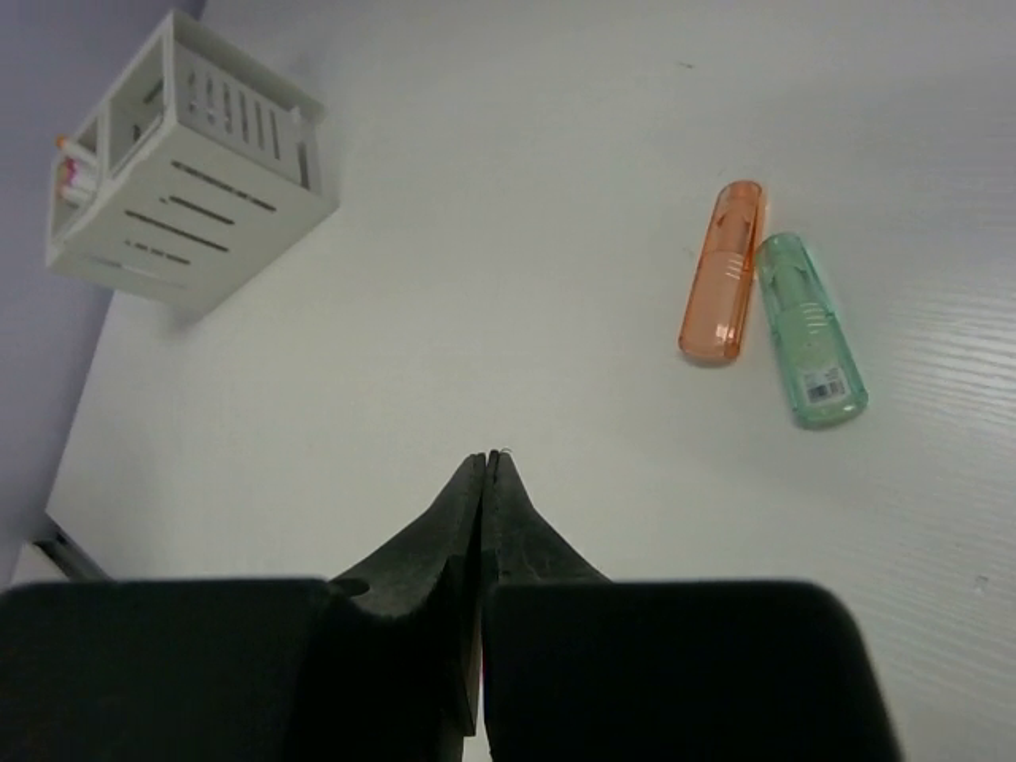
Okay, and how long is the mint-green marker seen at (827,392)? Somewhere around 8.4 centimetres.
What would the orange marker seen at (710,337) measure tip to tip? Maybe 8.4 centimetres.
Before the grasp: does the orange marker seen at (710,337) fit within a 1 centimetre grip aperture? No.
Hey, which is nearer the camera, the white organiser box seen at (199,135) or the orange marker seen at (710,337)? It looks like the orange marker is nearer.
